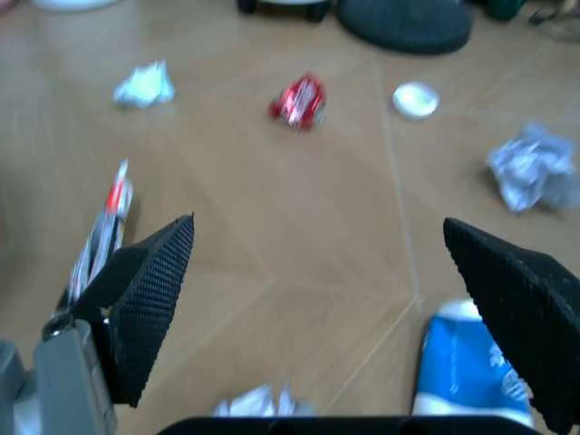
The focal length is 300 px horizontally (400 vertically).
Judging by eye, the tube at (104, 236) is 39.3 centimetres from the camera.
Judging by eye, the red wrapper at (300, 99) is 59.2 centimetres from the camera.
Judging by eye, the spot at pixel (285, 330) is 37.7 centimetres from the camera.
